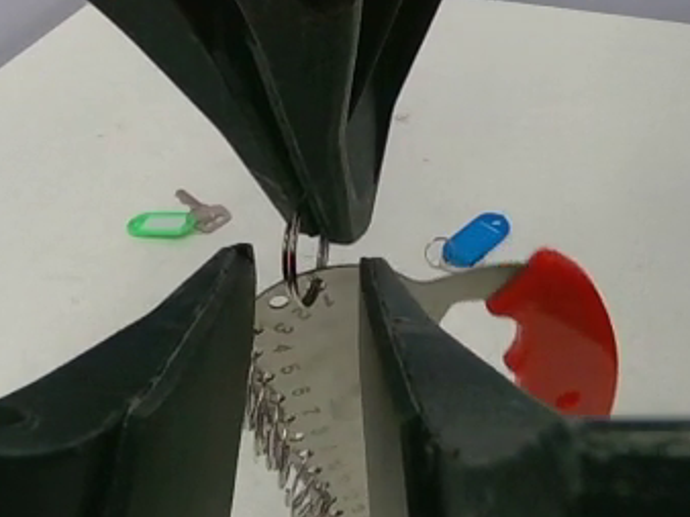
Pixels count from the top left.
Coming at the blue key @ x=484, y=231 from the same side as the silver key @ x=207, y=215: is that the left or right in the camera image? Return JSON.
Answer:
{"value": "left"}
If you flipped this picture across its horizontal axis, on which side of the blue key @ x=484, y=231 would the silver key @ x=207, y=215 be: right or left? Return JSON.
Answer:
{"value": "left"}
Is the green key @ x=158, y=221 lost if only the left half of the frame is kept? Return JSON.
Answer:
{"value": "no"}
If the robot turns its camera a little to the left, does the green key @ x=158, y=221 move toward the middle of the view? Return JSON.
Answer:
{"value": "yes"}
